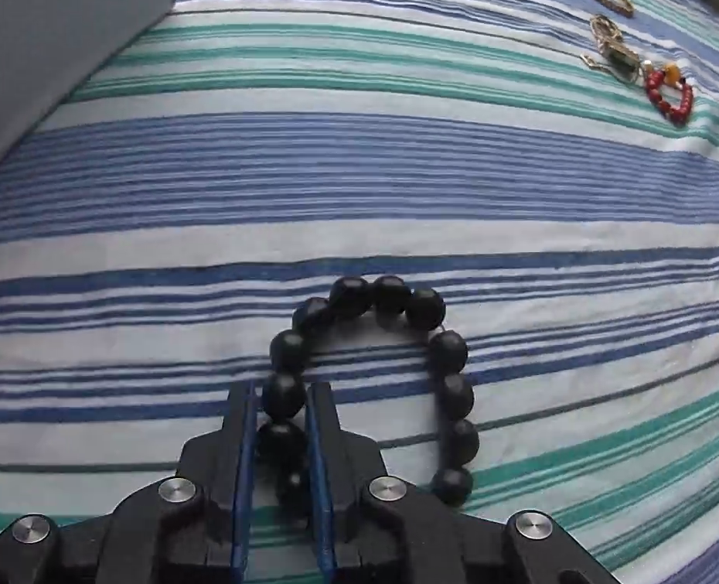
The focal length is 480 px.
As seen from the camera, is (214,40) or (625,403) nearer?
(625,403)

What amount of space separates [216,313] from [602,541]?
0.147m

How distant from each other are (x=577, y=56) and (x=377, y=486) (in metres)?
0.290

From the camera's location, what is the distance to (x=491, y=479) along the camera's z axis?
0.431ft

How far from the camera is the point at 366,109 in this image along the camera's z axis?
0.185 metres

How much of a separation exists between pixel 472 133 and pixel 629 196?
8.8cm

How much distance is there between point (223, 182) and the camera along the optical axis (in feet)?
0.502

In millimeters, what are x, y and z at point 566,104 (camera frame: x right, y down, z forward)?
(114, -97, 226)

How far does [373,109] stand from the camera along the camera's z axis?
0.185 metres

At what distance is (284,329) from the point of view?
0.445 ft

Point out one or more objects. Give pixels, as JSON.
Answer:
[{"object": "black bead bracelet", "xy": [438, 381]}]

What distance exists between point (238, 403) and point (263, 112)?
115 millimetres

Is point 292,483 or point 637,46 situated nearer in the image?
point 292,483

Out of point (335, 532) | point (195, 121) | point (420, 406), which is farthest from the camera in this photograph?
point (195, 121)

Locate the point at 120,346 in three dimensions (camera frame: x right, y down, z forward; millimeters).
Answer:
(-66, 16, 121)

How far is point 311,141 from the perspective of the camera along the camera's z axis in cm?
17.0

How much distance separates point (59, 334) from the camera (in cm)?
11.7

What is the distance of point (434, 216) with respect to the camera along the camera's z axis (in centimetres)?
16.7
